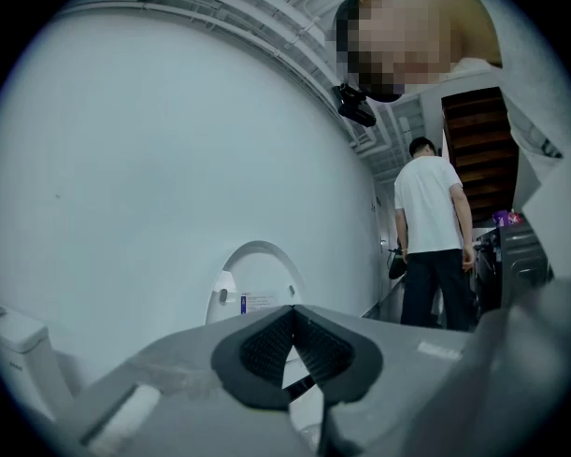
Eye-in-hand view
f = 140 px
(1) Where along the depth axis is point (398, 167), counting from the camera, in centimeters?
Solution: Around 215.6 centimeters
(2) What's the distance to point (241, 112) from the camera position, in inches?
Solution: Around 23.3 inches
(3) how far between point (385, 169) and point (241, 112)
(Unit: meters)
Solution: Around 2.860 meters
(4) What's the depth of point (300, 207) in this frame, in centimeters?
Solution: Around 75.9 centimeters
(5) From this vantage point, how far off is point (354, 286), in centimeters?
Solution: Around 110.4 centimeters
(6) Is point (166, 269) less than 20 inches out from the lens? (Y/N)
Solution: Y
